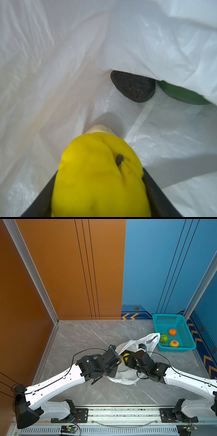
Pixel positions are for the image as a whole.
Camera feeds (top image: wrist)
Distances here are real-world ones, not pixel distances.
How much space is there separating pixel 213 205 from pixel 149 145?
9.6 centimetres

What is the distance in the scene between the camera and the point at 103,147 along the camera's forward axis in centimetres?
7.9

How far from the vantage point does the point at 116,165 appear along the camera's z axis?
0.074 meters

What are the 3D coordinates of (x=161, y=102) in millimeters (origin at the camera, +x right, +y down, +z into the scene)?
(91, -9, 217)

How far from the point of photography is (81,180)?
63 millimetres

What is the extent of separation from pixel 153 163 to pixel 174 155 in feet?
0.113

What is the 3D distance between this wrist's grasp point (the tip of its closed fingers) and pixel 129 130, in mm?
149

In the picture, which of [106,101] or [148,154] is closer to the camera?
[148,154]

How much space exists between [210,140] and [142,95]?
10.6cm

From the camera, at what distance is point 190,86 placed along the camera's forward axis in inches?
3.36

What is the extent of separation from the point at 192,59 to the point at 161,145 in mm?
155

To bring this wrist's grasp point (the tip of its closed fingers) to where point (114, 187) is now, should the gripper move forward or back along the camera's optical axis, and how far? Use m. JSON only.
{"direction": "back", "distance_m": 0.032}

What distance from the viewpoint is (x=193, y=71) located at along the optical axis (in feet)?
0.261

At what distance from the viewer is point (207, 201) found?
164 mm

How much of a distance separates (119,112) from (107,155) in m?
0.184

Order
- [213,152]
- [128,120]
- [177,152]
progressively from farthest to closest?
1. [128,120]
2. [177,152]
3. [213,152]

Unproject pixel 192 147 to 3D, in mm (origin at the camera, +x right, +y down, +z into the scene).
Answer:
(120, 52, 183)

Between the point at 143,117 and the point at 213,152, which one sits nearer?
the point at 213,152

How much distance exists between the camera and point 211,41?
2.65 inches

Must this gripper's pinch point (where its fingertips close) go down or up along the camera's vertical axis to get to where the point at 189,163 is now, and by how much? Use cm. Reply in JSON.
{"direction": "down", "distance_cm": 2.3}

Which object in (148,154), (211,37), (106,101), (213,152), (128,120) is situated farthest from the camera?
(106,101)

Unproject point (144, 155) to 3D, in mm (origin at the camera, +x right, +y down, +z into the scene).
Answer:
(61, 75, 215)

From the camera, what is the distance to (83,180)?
0.207ft

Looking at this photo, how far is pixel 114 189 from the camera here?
0.063 meters

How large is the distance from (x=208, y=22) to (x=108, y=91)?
0.227 m

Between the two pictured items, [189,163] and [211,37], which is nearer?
[211,37]

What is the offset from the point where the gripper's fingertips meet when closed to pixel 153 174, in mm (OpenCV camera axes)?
(76, 50, 106)
